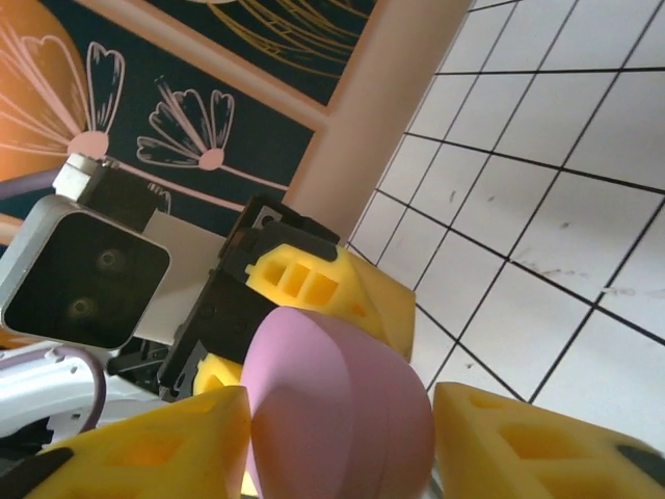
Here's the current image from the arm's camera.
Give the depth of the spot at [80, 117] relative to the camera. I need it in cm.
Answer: 57
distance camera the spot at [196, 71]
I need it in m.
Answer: 0.60
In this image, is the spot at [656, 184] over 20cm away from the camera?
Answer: yes
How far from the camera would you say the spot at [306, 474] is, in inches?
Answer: 3
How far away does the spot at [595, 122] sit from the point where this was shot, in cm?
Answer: 38
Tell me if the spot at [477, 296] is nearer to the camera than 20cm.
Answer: no
